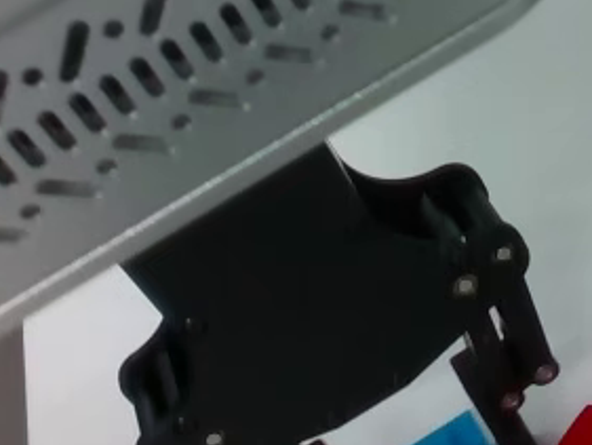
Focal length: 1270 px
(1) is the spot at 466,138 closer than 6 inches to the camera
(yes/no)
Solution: No.
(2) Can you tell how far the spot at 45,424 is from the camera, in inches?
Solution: 15.1 inches.
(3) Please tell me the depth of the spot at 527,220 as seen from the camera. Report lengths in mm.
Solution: 346 millimetres.
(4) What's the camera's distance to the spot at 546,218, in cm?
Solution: 34.3 centimetres.
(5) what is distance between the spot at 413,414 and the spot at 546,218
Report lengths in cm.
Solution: 6.4 centimetres.
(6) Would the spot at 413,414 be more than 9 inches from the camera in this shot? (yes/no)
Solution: Yes.
